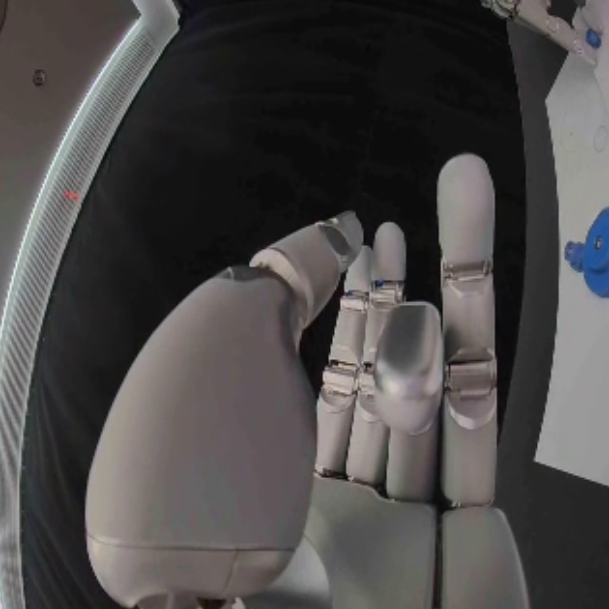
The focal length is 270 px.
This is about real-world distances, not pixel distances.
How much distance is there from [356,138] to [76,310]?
1157 mm

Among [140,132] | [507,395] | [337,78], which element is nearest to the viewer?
[507,395]

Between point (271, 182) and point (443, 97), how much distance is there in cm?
51.1

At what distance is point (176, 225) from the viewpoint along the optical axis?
0.737 metres

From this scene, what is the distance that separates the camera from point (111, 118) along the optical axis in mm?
1068

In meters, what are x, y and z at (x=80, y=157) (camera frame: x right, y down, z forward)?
(-1.159, -0.639, 0.985)

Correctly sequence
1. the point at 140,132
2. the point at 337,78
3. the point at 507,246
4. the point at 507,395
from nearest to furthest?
the point at 507,395, the point at 507,246, the point at 337,78, the point at 140,132

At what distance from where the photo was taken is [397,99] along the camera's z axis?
615 mm

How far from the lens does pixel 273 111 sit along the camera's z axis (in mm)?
728

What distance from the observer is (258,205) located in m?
0.662

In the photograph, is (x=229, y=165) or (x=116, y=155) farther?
(x=116, y=155)

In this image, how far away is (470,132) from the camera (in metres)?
0.534

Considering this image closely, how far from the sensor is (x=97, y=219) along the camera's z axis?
3.036 ft

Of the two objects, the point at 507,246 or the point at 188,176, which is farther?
the point at 188,176

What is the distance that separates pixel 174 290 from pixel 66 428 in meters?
0.704

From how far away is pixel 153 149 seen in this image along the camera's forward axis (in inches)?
35.06

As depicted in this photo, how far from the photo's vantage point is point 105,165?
1.030m

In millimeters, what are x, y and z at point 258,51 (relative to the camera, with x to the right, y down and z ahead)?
(-172, -797, 841)

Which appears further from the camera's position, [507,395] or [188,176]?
[188,176]

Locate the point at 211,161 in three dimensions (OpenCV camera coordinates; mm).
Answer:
(-290, -366, 755)

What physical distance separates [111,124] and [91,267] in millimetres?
731

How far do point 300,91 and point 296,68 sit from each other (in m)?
0.111

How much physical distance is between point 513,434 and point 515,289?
1.047ft
